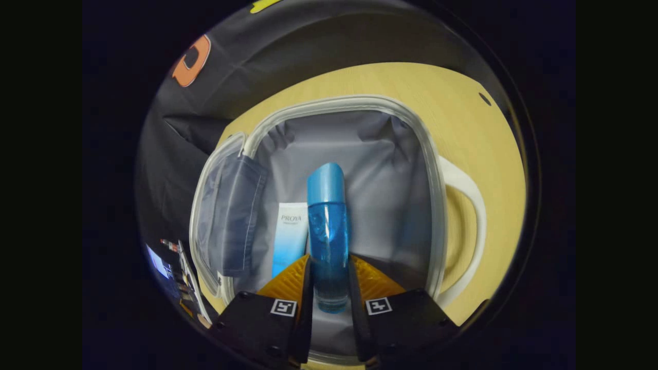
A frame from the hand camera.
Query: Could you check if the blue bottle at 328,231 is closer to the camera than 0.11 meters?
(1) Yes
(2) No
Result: 2
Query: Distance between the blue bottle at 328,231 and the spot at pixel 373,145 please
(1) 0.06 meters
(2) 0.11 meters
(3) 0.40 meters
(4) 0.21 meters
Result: 2
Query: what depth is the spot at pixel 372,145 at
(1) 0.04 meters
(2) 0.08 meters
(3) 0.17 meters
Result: 3
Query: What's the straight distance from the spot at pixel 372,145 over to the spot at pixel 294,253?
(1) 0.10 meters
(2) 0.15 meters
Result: 2
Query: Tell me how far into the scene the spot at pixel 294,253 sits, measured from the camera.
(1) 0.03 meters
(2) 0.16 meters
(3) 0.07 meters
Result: 2
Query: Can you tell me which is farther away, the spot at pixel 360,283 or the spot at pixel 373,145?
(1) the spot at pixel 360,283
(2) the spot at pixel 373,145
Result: 2
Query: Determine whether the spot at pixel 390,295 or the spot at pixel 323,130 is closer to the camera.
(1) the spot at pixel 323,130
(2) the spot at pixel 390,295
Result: 2
